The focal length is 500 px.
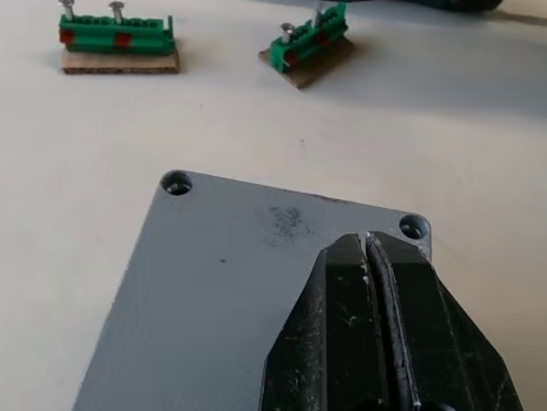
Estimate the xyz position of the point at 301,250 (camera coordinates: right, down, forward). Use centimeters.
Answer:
(0.7, 1.1, 11.8)

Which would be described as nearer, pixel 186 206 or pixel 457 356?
pixel 457 356

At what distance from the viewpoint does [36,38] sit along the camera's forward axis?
234mm

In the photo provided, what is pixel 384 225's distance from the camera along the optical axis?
0.408 feet

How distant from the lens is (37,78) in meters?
0.220

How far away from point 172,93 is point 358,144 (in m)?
0.085

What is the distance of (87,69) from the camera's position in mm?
226

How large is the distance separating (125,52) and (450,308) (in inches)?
8.04

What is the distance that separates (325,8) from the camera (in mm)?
267

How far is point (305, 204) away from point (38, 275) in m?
0.097

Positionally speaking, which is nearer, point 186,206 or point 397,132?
point 186,206

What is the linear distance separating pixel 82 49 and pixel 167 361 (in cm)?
17.0

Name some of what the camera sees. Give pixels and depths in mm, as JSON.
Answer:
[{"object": "flat square grey plastic lid", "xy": [227, 326], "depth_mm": 113}]

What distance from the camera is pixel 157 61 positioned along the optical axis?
23.1cm

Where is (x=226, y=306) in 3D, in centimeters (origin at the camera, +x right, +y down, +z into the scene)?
(-1.0, 2.3, 11.5)

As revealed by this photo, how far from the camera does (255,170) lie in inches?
8.00

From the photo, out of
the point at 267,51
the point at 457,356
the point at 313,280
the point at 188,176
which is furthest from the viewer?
the point at 267,51

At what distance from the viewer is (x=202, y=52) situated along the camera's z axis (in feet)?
0.788
